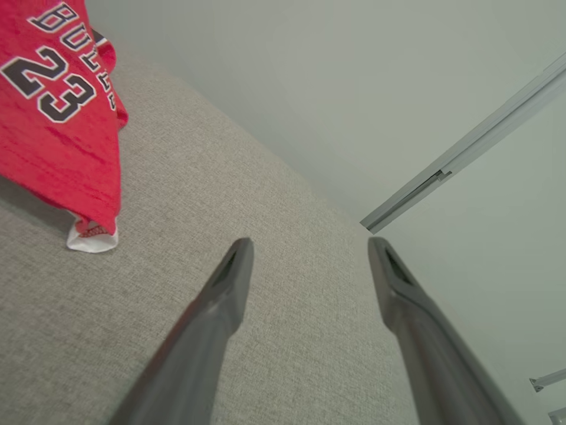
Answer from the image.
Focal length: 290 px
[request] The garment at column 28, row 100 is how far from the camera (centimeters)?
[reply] Around 16.1 centimeters
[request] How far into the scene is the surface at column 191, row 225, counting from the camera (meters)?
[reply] Around 0.228 meters
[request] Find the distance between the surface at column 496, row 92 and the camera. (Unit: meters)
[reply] Around 0.568 meters
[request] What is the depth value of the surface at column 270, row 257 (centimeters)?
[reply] Around 25.7 centimeters
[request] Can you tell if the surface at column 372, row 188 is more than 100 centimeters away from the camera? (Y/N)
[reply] N
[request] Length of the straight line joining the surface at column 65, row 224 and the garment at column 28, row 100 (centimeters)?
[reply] Around 6.7 centimeters
